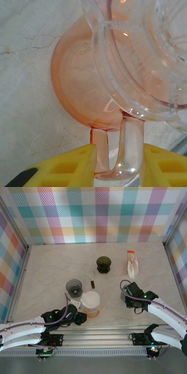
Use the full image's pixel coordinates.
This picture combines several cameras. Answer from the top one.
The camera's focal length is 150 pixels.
1. How far is the round orange cup at (77, 86) from the tool's pointing line, up or down, in the wrist camera image?
Up by 1.9 centimetres.
2. Relative to the hand, does the round orange cup at (77, 86) fall on the left or right?
Left.
3. Measured only along the gripper's pointing direction, how far away from the fingertips is the round orange cup at (77, 86)?
Around 5.7 centimetres.
